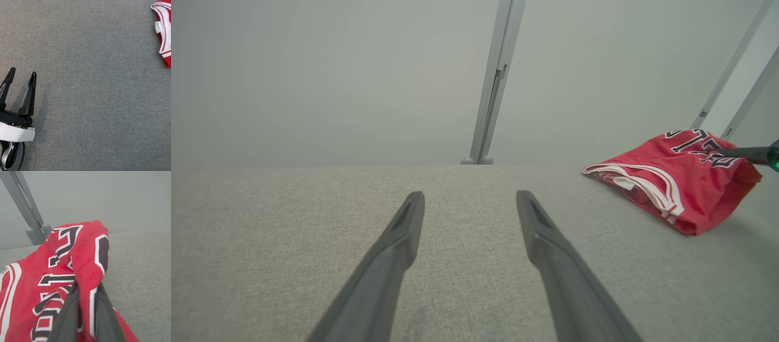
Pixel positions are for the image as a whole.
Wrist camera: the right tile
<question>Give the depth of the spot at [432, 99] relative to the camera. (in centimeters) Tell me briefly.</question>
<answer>The camera is separated from the spot at [432, 99] by 56.4 centimeters.</answer>
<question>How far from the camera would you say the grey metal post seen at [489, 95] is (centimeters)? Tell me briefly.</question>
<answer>The camera is separated from the grey metal post seen at [489, 95] by 61.6 centimeters.</answer>
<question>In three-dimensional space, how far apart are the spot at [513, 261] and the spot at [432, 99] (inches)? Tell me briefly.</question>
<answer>The spot at [513, 261] and the spot at [432, 99] are 18.7 inches apart.</answer>
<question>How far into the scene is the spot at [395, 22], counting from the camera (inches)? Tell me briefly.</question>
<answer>From where the picture was taken, the spot at [395, 22] is about 18.0 inches away.</answer>
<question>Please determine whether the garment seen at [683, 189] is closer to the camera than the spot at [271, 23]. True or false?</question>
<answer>True.</answer>
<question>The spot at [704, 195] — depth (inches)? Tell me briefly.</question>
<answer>The distance from the camera to the spot at [704, 195] is 12.1 inches.</answer>
